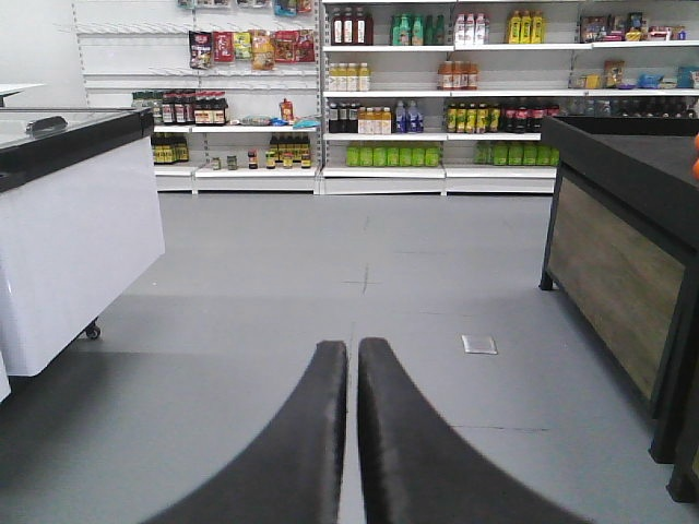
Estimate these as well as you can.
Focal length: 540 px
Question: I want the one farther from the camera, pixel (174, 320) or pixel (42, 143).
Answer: pixel (174, 320)

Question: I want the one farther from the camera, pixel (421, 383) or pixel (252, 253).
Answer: pixel (252, 253)

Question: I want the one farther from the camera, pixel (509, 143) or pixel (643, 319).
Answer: pixel (509, 143)

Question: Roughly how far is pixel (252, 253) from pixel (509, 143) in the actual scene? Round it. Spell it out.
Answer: two hundred fifteen centimetres

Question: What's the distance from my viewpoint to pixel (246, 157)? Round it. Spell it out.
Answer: four hundred nineteen centimetres

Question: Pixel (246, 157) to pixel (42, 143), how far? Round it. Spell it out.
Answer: three hundred centimetres

